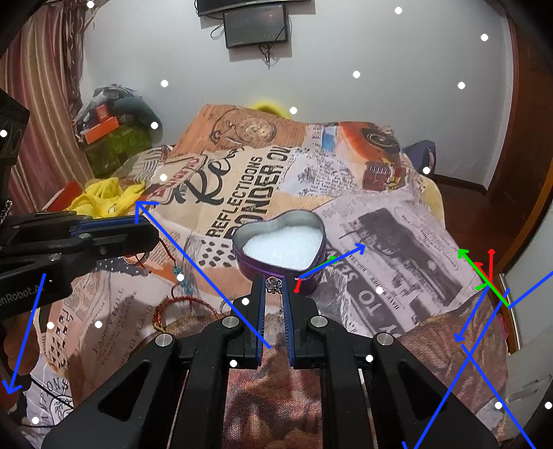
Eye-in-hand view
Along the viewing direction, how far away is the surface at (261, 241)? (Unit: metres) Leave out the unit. 0.235
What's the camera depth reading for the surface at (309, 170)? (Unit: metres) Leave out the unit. 0.379
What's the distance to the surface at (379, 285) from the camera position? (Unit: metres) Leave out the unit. 0.187
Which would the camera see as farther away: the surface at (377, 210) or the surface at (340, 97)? surface at (340, 97)
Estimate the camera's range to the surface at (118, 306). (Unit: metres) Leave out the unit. 0.171
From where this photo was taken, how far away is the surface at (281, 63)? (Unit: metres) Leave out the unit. 1.070
